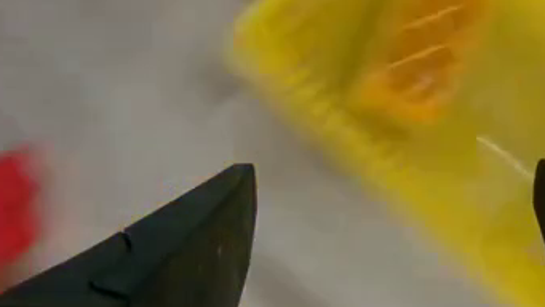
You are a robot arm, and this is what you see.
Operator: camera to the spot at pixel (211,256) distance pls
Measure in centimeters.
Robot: ~8.5 cm
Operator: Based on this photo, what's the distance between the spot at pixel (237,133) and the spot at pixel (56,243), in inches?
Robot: ~3.6 in
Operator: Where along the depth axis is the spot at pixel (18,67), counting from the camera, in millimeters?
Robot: ~237 mm
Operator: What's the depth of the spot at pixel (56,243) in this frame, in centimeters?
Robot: ~24.4 cm
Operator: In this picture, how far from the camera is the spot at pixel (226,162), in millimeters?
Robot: ~230 mm
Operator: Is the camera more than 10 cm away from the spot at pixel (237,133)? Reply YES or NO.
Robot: YES
